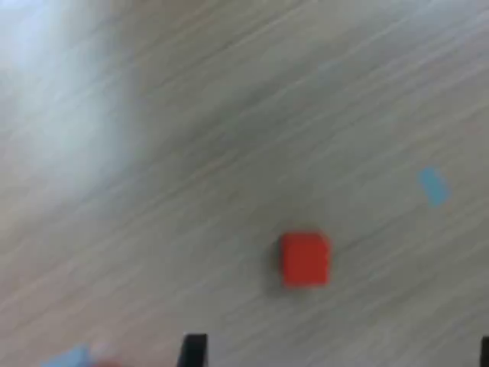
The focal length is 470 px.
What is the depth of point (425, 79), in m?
0.29
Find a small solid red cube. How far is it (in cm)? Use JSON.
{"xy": [306, 251], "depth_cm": 27.1}
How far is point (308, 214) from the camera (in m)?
0.30
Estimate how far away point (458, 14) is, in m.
0.29
